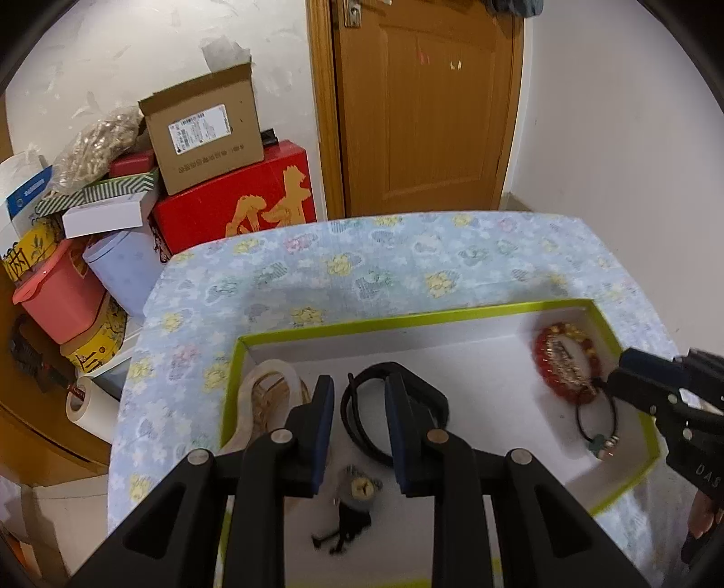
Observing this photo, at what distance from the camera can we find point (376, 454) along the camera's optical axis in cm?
13.6

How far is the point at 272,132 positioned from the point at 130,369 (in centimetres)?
70.7

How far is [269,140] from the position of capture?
0.631 m

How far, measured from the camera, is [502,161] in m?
1.047

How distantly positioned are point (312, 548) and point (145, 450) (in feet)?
0.455

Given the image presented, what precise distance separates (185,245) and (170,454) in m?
0.585

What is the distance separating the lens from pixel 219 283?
0.249 m

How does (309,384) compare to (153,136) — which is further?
(153,136)

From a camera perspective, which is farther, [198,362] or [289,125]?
[289,125]

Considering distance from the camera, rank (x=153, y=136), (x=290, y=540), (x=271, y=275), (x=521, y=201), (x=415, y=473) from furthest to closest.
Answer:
1. (x=521, y=201)
2. (x=153, y=136)
3. (x=271, y=275)
4. (x=290, y=540)
5. (x=415, y=473)

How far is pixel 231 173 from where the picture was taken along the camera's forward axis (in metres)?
0.531

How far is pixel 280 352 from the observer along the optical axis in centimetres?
17.8

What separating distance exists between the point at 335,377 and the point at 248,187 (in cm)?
56.7

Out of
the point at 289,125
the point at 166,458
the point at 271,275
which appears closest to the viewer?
the point at 166,458

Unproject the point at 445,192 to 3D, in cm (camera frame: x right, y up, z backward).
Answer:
(36.0, 49.1, -104.1)

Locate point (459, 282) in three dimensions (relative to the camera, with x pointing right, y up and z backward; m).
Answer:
(0.091, 0.025, -0.236)

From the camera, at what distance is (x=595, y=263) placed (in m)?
0.253

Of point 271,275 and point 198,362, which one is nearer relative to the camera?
point 198,362

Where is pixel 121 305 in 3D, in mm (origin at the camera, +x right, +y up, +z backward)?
(-589, 11, -506)

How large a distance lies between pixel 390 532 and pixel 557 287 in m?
0.260

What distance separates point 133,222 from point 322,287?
461mm

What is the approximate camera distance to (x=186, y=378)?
0.182 metres

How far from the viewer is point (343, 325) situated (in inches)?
6.77
